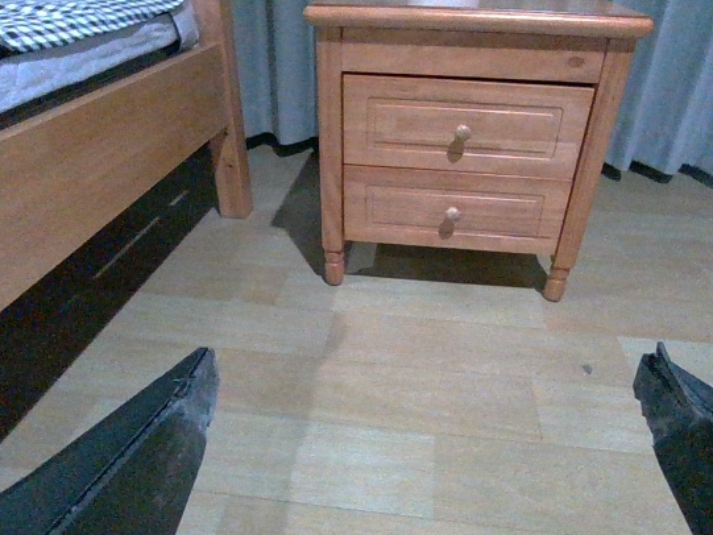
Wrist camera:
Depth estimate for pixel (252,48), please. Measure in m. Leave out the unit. 1.242
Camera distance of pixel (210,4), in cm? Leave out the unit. 88.3
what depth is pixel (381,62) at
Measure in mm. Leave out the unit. 732
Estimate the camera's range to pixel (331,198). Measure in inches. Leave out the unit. 33.6
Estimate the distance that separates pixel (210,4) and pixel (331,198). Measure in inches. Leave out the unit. 15.3
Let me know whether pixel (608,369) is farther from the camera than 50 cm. Yes.
